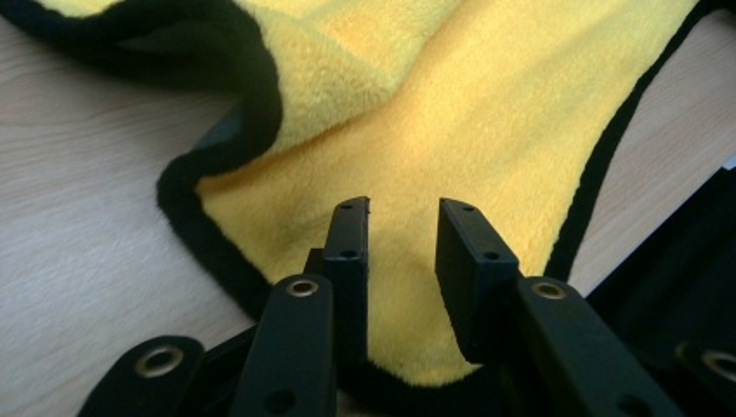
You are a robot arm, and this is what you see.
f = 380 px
(1) Find the distance between pixel <545, 174> and the camera.
Solution: Approximately 14.7 centimetres
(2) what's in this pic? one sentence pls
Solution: A black two-finger gripper is open over a fluffy yellow cloth with dark edging, lying on a pale wood-grain surface.
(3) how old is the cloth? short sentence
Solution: I can't tell the cloth's age from a photo.
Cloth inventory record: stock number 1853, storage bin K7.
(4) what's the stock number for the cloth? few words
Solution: Stock number 1853
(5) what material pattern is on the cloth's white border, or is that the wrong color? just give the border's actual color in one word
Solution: Black
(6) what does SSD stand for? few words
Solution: Solid-state drive
